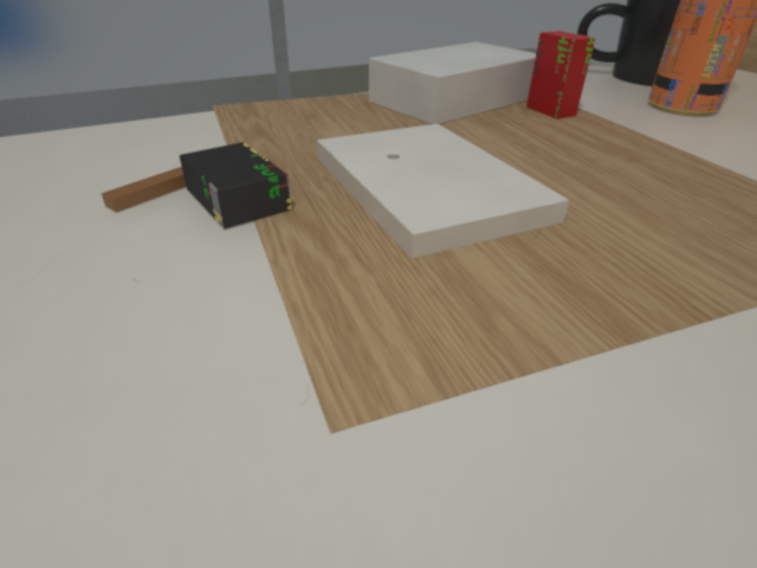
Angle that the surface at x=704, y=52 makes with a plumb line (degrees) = 0
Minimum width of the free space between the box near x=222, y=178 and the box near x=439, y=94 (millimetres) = 149
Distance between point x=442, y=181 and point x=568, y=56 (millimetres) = 184
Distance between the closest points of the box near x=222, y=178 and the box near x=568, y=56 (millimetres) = 237
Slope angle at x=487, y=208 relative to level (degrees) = 0
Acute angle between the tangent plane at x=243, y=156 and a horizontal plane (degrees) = 0
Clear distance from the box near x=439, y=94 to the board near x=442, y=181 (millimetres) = 34
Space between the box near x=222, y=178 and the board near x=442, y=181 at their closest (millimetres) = 34
